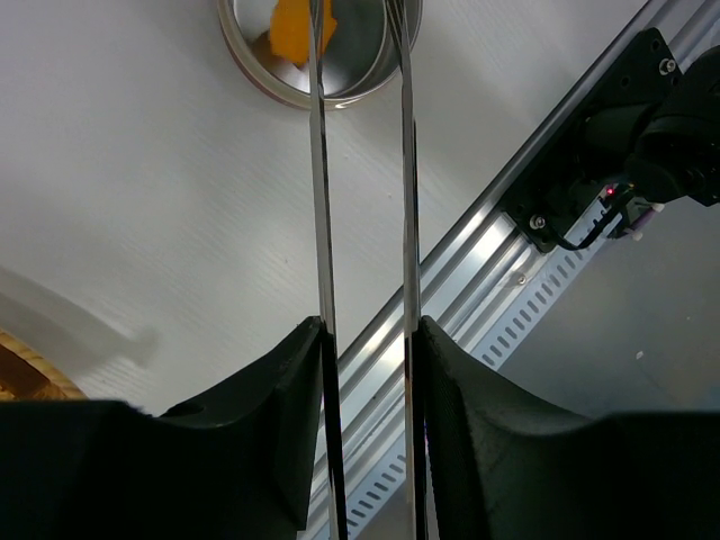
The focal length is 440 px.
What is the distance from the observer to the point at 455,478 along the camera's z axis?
2.98 inches

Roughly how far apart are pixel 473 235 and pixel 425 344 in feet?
0.877

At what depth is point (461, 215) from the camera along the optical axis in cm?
36.3

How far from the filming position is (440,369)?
97 mm

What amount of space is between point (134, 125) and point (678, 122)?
33.0 centimetres

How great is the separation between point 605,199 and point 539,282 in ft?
0.325

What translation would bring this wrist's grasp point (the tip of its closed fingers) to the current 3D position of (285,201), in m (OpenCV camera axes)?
(-0.058, -0.068, 0.163)

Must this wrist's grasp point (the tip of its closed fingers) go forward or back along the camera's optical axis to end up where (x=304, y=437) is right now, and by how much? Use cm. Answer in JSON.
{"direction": "back", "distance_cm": 4.5}

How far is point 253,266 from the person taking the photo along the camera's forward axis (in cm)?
31.7

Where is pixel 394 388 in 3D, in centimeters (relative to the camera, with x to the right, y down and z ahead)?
(2.5, 10.4, 38.6)

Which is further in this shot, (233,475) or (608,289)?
(608,289)

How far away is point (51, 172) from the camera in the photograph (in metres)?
0.262

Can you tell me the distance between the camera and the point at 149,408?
12.60 inches

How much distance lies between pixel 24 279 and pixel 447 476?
29.9 centimetres

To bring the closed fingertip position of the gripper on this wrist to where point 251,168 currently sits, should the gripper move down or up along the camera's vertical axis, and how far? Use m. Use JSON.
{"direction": "up", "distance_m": 0.089}

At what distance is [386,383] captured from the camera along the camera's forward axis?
382 millimetres

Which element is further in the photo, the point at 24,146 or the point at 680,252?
the point at 680,252

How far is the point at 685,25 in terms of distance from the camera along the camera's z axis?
0.384 metres

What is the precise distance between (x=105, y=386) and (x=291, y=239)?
0.167 meters

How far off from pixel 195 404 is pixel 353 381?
0.990ft

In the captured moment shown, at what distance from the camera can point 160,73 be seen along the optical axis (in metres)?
0.267

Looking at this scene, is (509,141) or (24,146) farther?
(509,141)

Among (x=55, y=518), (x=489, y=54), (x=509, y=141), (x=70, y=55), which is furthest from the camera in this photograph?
(x=509, y=141)

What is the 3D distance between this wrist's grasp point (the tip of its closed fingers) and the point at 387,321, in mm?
219

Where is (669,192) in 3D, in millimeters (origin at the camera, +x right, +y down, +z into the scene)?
(196, -50, 280)

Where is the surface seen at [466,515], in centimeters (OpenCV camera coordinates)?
(1.7, 4.1, 7.3)

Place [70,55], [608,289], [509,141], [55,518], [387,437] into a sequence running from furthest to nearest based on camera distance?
[608,289], [387,437], [509,141], [70,55], [55,518]
